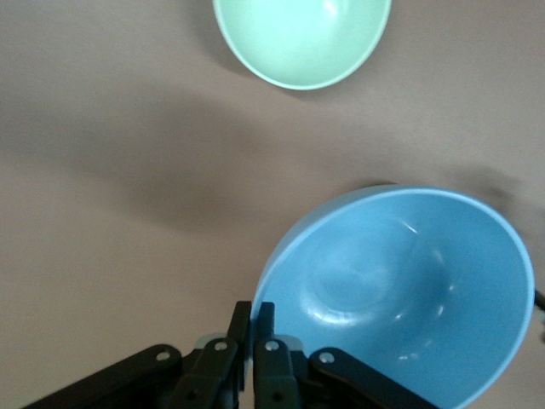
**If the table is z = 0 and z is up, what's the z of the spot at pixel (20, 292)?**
It's 0.0 cm up.

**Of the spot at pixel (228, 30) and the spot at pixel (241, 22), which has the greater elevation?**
The spot at pixel (228, 30) is higher.

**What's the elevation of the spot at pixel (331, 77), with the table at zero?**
Its height is 5.0 cm.

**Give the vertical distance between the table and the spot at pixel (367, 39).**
Its height is 5.0 cm.

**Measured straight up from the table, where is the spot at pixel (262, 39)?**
It's 1.5 cm up.

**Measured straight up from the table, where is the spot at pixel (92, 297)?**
Its height is 0.0 cm.

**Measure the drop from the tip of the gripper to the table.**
The drop is 20.6 cm.

